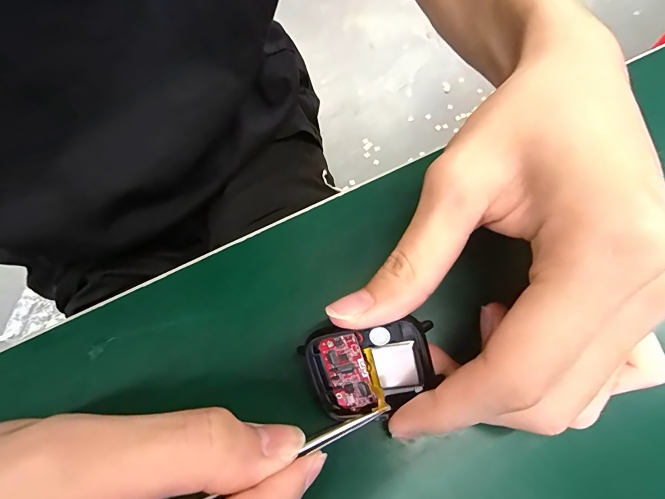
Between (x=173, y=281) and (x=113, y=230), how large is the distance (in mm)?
161

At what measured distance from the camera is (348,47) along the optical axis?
4.373ft

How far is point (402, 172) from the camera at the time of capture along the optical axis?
180 millimetres

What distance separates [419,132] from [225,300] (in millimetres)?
1112

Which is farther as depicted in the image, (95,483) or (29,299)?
(29,299)

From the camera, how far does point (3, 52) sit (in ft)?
0.750

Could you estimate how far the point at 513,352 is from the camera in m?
0.098

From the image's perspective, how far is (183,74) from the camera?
268 millimetres

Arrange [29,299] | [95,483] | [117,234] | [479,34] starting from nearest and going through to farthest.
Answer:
[95,483] → [479,34] → [117,234] → [29,299]

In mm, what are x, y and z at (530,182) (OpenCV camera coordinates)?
(61, -20, 112)

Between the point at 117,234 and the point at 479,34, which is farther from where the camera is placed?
the point at 117,234

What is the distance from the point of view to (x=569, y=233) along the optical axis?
3.69 inches

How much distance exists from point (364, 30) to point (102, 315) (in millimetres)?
1424

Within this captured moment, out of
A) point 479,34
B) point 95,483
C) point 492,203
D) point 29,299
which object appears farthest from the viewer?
point 29,299

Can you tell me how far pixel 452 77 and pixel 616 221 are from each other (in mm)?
1283

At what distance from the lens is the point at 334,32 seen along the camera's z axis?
52.11 inches

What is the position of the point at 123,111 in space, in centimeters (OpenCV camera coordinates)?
(-15.3, -10.0, 26.8)

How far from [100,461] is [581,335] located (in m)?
0.125

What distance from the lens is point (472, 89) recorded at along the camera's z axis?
3.788 feet

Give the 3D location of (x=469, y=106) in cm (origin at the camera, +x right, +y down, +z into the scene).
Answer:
(42.8, -44.4, 114.2)

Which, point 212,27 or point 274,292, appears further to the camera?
point 212,27

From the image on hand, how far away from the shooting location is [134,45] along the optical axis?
25.2 centimetres

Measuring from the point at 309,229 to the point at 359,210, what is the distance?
0.026 metres
